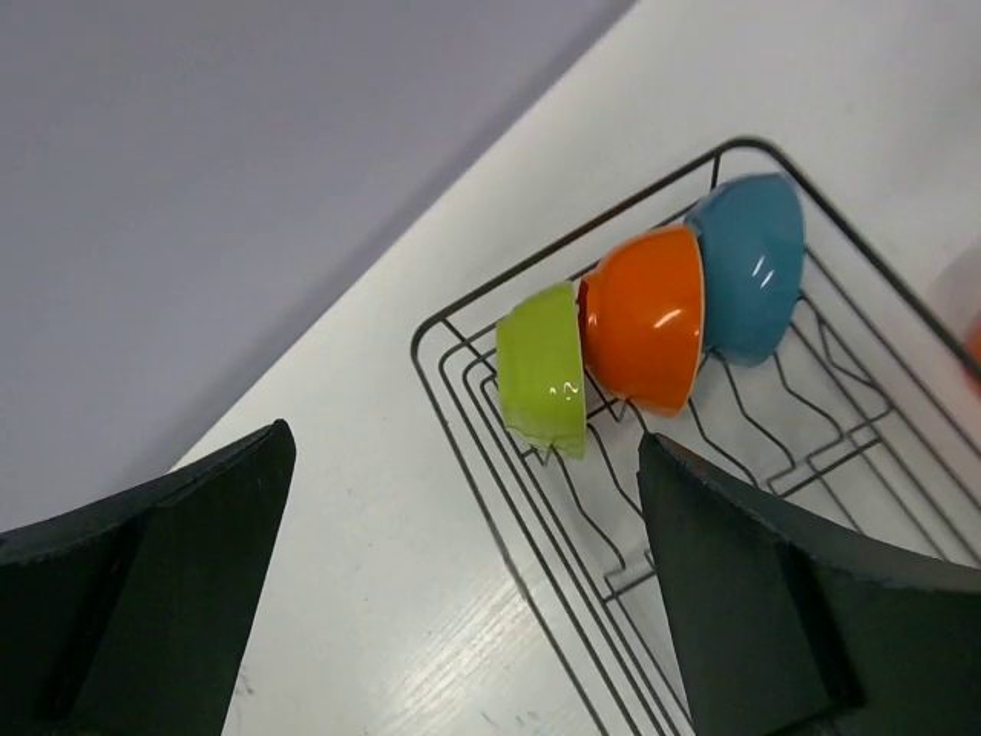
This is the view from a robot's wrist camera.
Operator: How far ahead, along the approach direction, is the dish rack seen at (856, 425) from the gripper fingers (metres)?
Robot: 0.150 metres
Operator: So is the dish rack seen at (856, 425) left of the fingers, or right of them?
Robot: right
